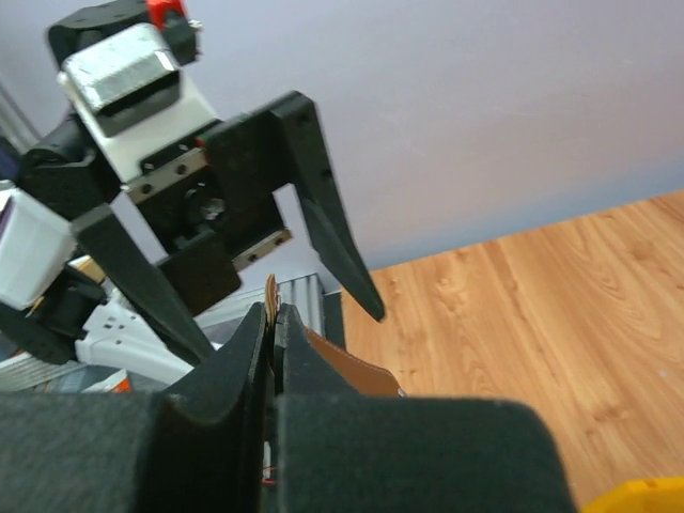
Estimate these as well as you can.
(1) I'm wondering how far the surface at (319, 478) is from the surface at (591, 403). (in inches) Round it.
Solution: 24
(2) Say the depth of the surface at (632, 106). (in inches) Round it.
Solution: 27
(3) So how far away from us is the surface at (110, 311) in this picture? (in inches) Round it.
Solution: 19
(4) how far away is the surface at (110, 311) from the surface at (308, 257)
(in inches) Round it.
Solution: 15
